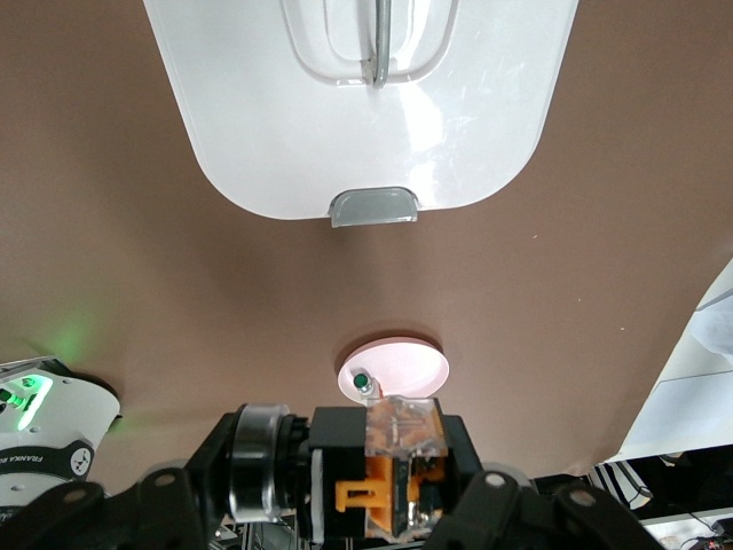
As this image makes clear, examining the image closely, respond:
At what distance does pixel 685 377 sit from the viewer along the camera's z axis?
872mm

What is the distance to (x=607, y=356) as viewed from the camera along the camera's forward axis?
780 millimetres

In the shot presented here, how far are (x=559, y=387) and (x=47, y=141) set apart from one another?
85.6 centimetres

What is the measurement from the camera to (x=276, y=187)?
31.1 cm

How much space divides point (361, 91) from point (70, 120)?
1.018 ft

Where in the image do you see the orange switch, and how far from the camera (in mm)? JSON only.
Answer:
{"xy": [379, 486], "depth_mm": 123}

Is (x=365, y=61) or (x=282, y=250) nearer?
(x=365, y=61)

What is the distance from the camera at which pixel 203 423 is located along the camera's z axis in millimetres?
809

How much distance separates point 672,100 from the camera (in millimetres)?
454

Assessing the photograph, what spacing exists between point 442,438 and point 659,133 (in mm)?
501

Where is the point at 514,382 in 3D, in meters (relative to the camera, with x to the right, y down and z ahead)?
(0.263, 0.186, 0.806)

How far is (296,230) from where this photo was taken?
1.722 feet

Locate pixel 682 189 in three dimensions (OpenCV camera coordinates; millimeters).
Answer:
(380, -110, 536)

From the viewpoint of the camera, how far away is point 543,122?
0.299 m

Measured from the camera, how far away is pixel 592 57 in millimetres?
417

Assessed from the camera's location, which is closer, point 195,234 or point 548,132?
point 548,132

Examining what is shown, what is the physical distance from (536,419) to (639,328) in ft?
0.990
